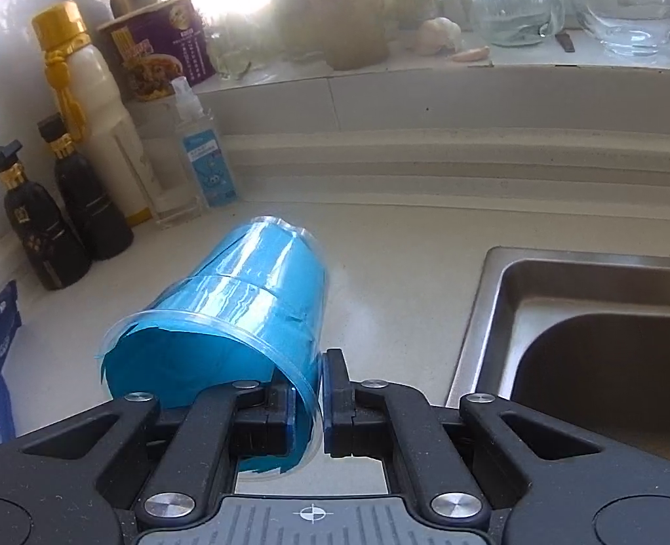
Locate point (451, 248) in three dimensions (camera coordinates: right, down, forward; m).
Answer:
(0.084, -0.017, 0.352)

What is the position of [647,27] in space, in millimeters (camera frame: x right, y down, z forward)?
(240, -181, 287)

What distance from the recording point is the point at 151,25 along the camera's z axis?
42.9cm

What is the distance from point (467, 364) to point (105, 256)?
0.36 meters

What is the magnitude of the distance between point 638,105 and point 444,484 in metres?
0.35

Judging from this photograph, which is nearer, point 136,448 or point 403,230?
point 136,448

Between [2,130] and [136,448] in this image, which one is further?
[2,130]

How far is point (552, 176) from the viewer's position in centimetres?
35.7

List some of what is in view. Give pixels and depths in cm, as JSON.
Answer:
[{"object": "blue plastic cup", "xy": [240, 315], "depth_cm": 12.1}, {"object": "sink", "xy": [639, 349], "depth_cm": 29.6}]

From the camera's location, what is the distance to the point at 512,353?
28.7 centimetres

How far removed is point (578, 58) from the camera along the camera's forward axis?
313 mm

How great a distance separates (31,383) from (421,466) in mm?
363

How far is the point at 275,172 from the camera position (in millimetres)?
458

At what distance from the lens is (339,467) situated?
236mm

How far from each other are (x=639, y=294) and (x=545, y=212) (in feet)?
0.34

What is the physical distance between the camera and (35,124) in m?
0.43

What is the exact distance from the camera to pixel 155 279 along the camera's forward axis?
405 mm

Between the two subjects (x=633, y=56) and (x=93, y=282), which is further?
(x=93, y=282)
